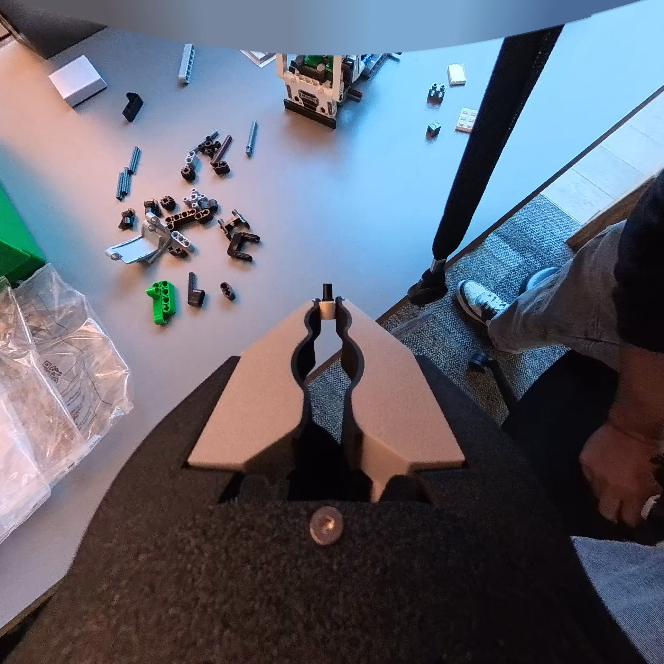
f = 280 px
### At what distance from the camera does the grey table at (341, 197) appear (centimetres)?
Estimated at 26.9cm.

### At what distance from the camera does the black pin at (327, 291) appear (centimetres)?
Estimated at 14.2cm.

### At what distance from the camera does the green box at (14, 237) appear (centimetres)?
Estimated at 24.8cm.

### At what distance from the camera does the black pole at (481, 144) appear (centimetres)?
Estimated at 11.2cm.

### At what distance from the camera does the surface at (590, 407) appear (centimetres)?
Estimated at 37.8cm.

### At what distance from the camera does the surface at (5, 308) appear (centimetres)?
Estimated at 23.5cm.

